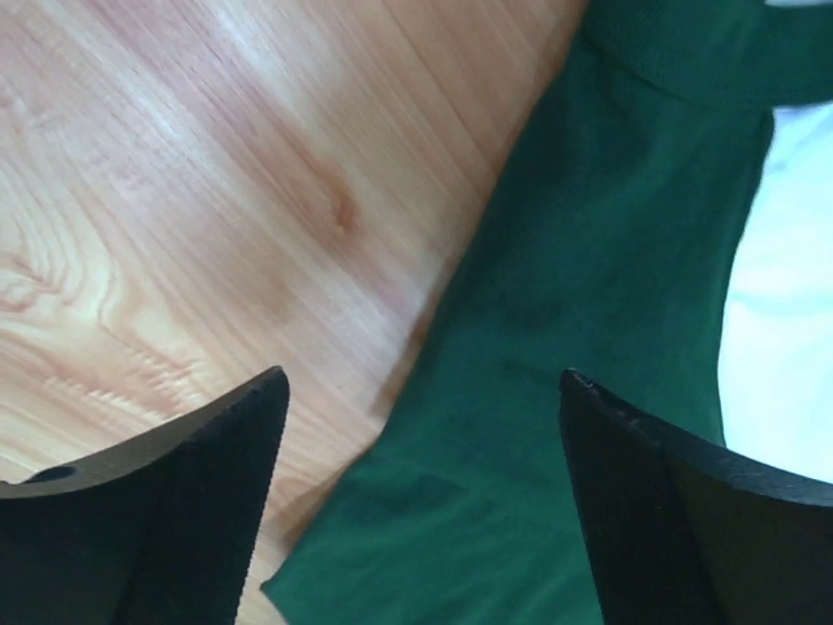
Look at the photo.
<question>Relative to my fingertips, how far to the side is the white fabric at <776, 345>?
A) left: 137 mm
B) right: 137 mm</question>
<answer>B</answer>
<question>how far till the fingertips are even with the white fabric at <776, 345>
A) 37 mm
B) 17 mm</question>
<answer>A</answer>
